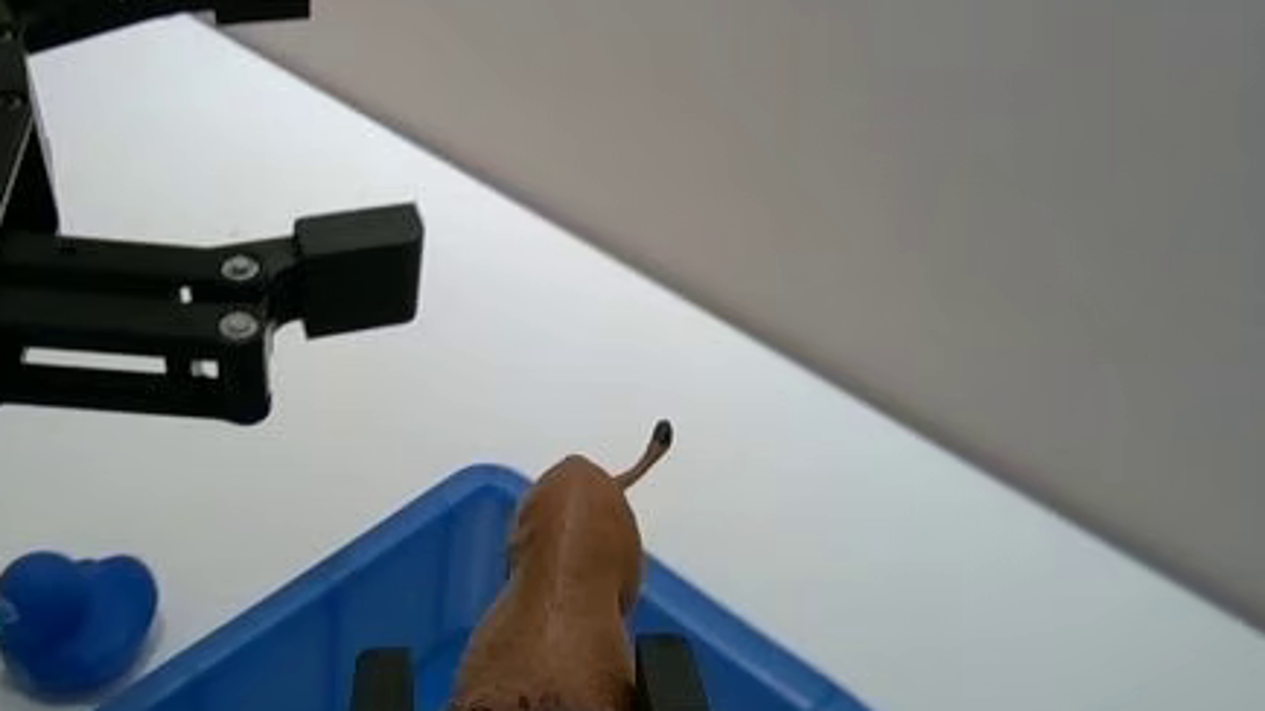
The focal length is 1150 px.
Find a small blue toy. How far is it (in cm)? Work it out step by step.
Location: (74, 619)
Edge pixels: (67, 701), (73, 559)
Span in pixels = √((73 - 67)² + (701 - 559)²) = 142 px
True span ≈ 4.6 cm
Distance = focal length × true span / span in pixels = 1150 × 4.6 / 142 = 37.3 cm
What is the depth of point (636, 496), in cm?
46.8
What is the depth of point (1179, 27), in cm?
39.4
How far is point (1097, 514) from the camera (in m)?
0.48
